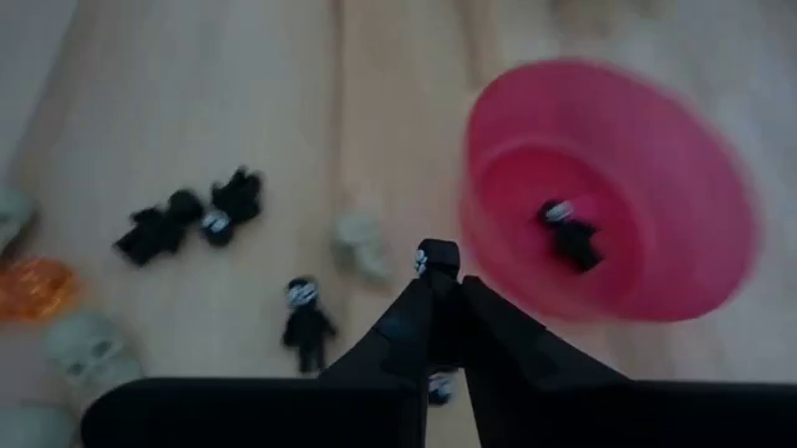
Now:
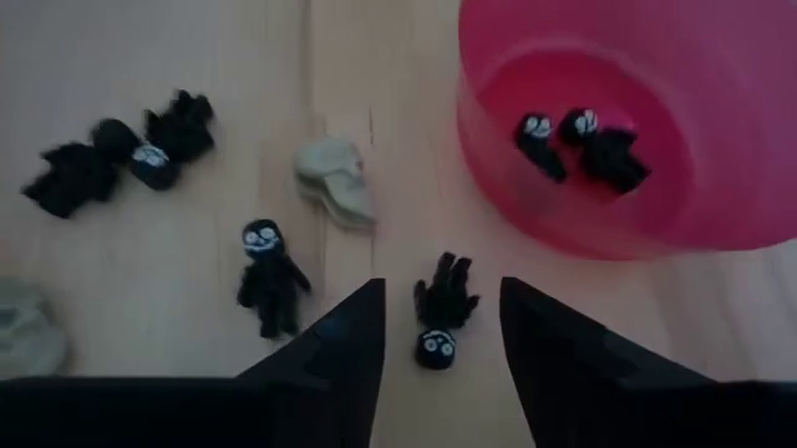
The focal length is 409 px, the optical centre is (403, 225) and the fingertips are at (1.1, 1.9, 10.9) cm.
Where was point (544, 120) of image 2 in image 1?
[526, 209]
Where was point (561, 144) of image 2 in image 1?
[538, 227]
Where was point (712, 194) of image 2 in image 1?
[653, 276]
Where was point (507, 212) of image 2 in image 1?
[494, 278]
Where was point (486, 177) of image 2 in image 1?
[479, 251]
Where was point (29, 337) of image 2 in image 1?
[116, 364]
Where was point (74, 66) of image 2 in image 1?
[152, 141]
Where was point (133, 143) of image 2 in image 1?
[201, 211]
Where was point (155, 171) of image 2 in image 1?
[218, 233]
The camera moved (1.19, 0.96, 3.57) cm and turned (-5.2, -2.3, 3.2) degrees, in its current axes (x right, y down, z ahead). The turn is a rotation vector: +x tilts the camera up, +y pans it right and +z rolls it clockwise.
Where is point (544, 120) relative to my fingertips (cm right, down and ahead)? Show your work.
Match in image 1: (526, 209)
Lens distortion: small
Corrected for the turn = (526, 209) rotated by (5.2, 2.3, -3.2) degrees = (543, 164)
Shift in y = 164 − 120 = 44 px
Pixels from centre = 164 − 225 = -61 px
Depth = (focal length × move down − pixels from centre × move ahead) / shift = (409 × 0.96 − (-61) × 3.57) / 44 = (392.64 − (-217.77)) / 44 = 610.41 / 44 = 13.9 cm
Right of the camera = (x − centre x) × depth / focal length = (544 − 403) × 13.9 / 409 = 4.8 cm
Down from the camera = (y − centre y) × depth / focal length = (120 − 225) × 13.9 / 409 = -3.6 cm
From the fingertips = (right, down, depth) − fingertips = (4.8, -3.6, 13.9) − (1.1, 1.9, 10.9) = (3.7, -5.5, 3.0) cm
If I closed now, would that point be between the fingertips? no
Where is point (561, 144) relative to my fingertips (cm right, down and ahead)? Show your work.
Match in image 1: (538, 227)
Lens distortion: small
Corrected for the turn = (538, 227) rotated by (5.2, 2.3, -3.2) degrees = (556, 181)
Shift in y = 181 − 144 = 37 px
Pixels from centre = 181 − 225 = -44 px
Depth = (focal length × move down − pixels from centre × move ahead) / shift = (409 × 0.96 − (-44) × 3.57) / 37 = (392.64 − (-157.08)) / 37 = 549.72 / 37 = 14.9 cm
Right of the camera = (x − centre x) × depth / focal length = (561 − 403) × 14.9 / 409 = 5.8 cm
Down from the camera = (y − centre y) × depth / focal length = (144 − 225) × 14.9 / 409 = -3.0 cm
From the fingertips = (right, down, depth) − fingertips = (5.8, -3.0, 14.9) − (1.1, 1.9, 10.9) = (4.7, -4.9, 4.0) cm
If I closed now, would that point be between the fingertips? no
